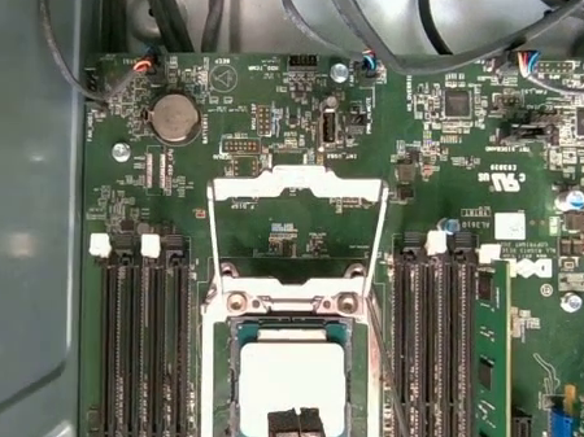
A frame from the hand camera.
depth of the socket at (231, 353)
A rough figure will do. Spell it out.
Eight inches
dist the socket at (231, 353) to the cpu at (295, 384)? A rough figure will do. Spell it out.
One inch
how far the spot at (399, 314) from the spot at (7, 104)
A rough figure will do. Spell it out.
Seven inches
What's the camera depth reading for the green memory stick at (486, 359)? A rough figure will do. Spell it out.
Eight inches
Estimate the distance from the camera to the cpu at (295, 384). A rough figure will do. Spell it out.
Eight inches
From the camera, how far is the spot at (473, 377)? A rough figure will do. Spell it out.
Nine inches
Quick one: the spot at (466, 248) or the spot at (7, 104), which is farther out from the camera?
The spot at (466, 248)
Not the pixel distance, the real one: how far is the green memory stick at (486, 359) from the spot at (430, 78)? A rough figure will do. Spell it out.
Five inches
